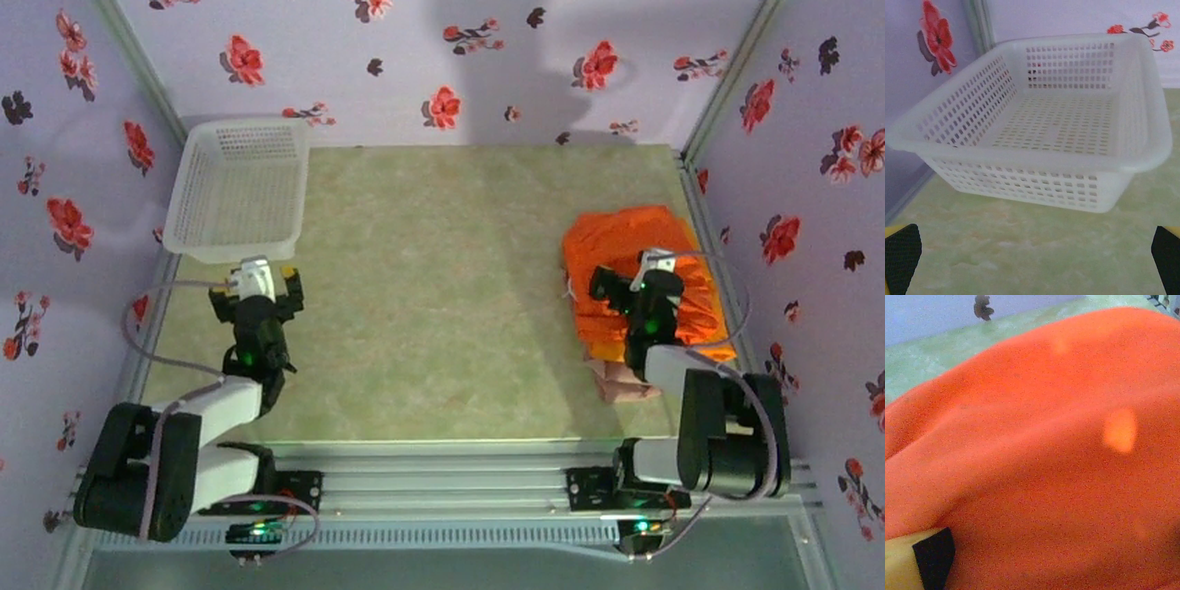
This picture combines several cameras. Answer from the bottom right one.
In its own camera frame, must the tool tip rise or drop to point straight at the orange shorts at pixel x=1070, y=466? It's up.
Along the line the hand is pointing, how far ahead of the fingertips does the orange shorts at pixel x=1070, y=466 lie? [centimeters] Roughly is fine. About 2 centimeters along the axis.
